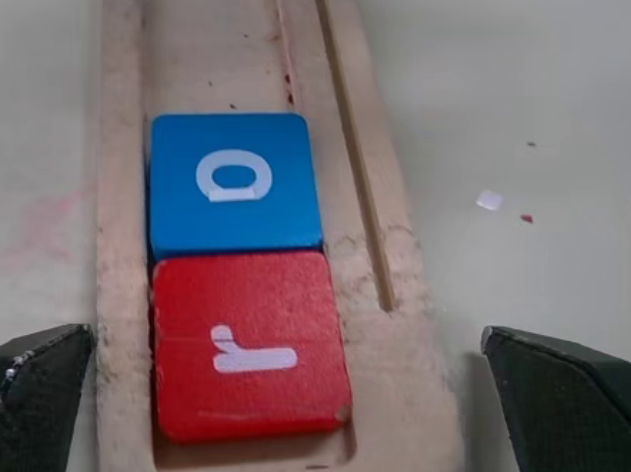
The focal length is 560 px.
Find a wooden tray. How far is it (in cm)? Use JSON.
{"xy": [206, 36], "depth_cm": 12.4}
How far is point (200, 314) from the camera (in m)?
0.091
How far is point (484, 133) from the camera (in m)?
0.126
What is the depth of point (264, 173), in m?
0.101
